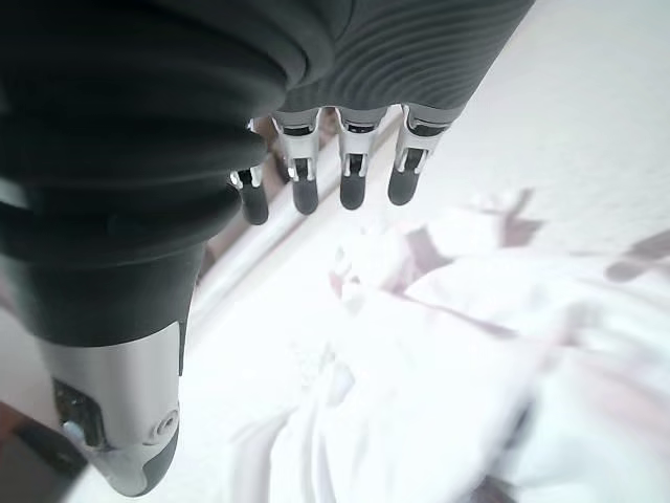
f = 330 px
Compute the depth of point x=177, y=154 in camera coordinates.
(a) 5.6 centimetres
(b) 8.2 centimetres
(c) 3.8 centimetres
a
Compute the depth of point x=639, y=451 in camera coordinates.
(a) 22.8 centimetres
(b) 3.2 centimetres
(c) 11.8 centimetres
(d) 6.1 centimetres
c
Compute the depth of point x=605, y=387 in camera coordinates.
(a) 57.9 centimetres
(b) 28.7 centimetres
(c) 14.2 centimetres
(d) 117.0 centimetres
c
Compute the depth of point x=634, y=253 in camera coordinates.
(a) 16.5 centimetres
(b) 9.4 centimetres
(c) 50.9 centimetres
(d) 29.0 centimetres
a
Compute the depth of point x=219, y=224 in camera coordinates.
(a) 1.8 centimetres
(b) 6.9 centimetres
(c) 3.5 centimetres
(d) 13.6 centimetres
b
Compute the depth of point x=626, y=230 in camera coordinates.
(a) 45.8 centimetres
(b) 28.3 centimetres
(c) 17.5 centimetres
c
